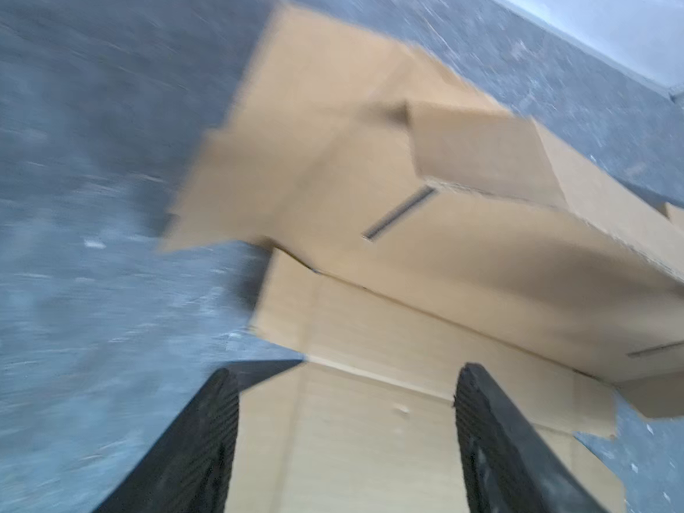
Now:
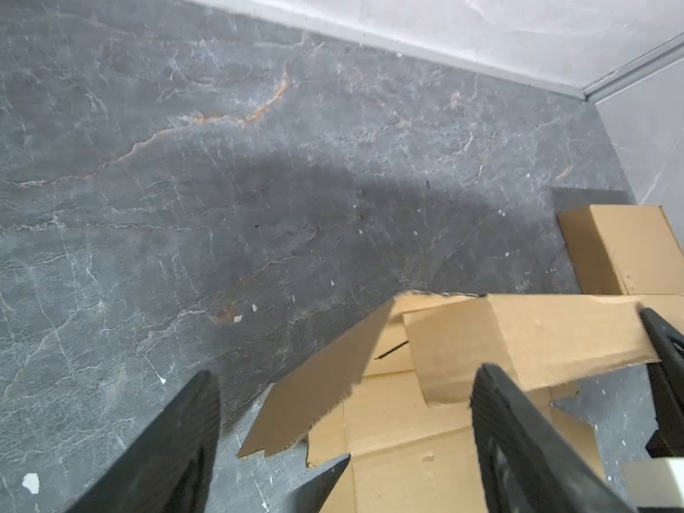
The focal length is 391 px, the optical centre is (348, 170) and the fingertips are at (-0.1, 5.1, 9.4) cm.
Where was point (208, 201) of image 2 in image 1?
[196, 62]
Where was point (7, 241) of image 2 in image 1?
out of view
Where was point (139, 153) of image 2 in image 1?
out of view
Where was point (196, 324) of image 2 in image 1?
[149, 193]
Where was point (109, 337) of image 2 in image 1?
[35, 172]
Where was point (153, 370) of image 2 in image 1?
[82, 228]
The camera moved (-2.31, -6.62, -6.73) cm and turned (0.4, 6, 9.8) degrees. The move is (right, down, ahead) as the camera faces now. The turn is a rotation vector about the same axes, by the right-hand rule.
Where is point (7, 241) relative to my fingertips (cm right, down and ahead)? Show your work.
Same point in image 1: out of view, so can't triangulate
Depth by eye ≈ 23.4 cm
Right of the camera ≈ -20.4 cm
Down from the camera ≈ 4.0 cm
From the fingertips = (right, down, depth) - fingertips = (-20.4, 4.0, 23.4) - (-0.1, 5.1, 9.4) = (-20.3, -1.1, 14.0) cm
If I closed now, would that point be between the fingertips? no
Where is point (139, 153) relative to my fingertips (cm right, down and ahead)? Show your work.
Same point in image 1: out of view, so can't triangulate
Depth by eye ≈ 29.2 cm
Right of the camera = (x - centre x) · depth / focal length = (139 - 348) · 29.2 / 391 = -15.6 cm
Down from the camera = (y - centre y) · depth / focal length = (153 - 170) · 29.2 / 391 = -1.3 cm
From the fingertips = (right, down, depth) - fingertips = (-15.6, -1.3, 29.2) - (-0.1, 5.1, 9.4) = (-15.5, -6.4, 19.8) cm
If I closed now, would that point be between the fingertips? no
